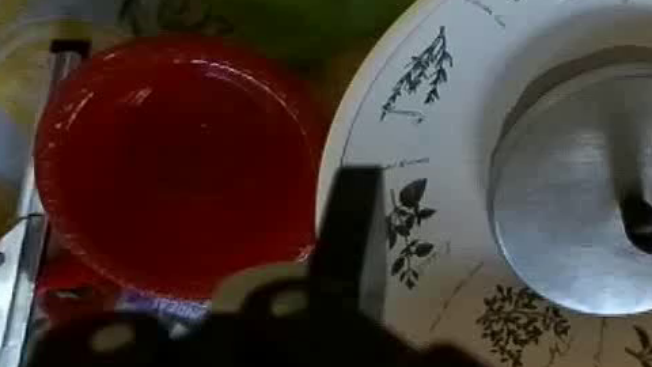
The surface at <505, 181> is 1 inch above the work surface.
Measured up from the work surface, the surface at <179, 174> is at 0 inches.
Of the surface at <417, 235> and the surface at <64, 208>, the surface at <64, 208> is higher.
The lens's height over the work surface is 20 inches.
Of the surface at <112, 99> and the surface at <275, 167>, the surface at <275, 167> is lower.
